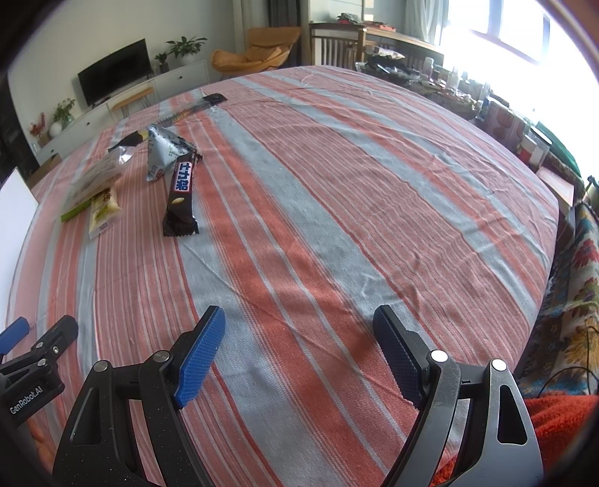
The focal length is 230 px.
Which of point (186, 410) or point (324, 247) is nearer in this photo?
point (186, 410)

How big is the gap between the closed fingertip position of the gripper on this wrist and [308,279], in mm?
20

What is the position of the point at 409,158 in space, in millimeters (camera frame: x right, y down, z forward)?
(118, -93, 207)

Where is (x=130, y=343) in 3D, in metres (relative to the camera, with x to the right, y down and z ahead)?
(-0.102, 0.059, 0.106)

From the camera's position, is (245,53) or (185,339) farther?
(245,53)

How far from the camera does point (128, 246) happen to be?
5.89 inches

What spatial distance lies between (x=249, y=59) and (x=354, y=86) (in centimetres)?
182.9

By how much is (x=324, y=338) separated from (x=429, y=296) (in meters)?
0.069

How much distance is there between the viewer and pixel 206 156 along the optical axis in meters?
0.217

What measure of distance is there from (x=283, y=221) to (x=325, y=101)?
10.30 inches

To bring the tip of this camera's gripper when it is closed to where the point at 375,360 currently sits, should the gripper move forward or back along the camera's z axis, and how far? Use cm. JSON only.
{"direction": "back", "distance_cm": 2.7}

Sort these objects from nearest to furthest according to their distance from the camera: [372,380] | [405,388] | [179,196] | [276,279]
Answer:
1. [405,388]
2. [372,380]
3. [276,279]
4. [179,196]

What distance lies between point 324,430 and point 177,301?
109mm

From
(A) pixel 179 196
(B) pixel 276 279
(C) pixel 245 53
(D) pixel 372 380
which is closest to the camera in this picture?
(D) pixel 372 380

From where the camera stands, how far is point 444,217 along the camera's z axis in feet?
0.520

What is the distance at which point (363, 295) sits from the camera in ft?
0.407

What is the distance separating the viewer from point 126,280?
0.132 m

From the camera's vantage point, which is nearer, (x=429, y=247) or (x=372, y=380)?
(x=372, y=380)

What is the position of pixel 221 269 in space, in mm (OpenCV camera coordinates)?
(-46, 13, 136)

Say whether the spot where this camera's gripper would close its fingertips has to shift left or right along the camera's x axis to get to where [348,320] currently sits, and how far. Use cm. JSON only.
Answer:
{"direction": "right", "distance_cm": 2.6}

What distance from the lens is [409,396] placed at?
0.207 feet

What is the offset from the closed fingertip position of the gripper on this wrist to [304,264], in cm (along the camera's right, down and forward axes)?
(0.3, -2.7, 0.8)

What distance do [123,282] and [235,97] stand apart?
1.180 ft

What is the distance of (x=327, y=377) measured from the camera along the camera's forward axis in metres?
0.099

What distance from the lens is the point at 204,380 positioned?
0.320 feet

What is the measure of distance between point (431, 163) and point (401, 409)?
0.227m

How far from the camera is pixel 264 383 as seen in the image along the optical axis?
9.8cm
